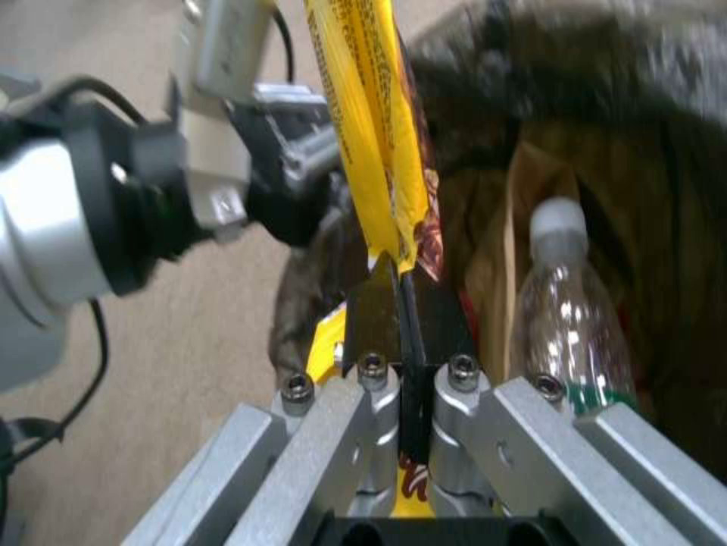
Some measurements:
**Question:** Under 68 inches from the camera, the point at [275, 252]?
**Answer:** Yes

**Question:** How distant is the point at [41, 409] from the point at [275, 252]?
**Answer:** 23.9 inches

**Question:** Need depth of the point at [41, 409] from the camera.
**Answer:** 32.2 inches

